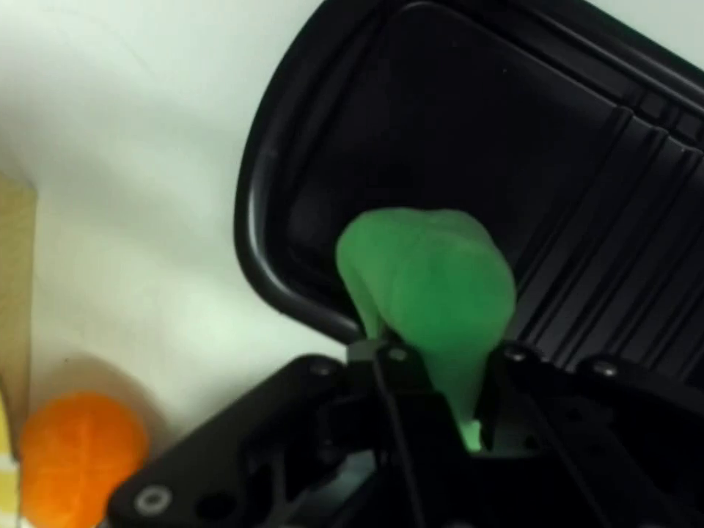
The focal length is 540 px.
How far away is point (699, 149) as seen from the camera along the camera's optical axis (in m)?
0.229

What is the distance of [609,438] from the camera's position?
0.308 ft

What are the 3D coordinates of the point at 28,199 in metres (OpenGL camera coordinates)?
(-0.133, 0.027, -0.215)

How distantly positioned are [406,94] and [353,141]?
0.029 meters

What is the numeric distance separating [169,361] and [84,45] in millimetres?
140

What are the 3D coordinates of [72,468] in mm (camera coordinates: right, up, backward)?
(-110, -80, -205)

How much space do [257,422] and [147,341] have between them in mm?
157

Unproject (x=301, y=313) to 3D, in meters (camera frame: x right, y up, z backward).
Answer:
(-0.021, -0.020, -0.218)

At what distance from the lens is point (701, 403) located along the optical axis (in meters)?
0.111

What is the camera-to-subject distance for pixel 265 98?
20.6cm

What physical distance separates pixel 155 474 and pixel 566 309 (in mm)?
200

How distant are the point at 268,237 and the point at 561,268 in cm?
12.7

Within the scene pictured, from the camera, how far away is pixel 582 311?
242 mm

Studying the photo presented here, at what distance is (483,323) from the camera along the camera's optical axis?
0.140m

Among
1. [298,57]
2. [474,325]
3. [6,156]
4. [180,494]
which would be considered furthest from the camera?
[6,156]

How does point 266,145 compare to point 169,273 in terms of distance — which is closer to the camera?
point 266,145

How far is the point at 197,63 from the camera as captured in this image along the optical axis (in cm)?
22.0

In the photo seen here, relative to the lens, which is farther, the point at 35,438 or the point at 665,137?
the point at 665,137

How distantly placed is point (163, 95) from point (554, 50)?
6.28 inches

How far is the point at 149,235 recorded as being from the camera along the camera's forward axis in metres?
0.232

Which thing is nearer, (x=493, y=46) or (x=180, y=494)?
(x=180, y=494)

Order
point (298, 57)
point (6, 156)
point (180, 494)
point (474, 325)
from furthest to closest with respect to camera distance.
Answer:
point (6, 156)
point (298, 57)
point (474, 325)
point (180, 494)

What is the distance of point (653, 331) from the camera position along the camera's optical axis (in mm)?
244
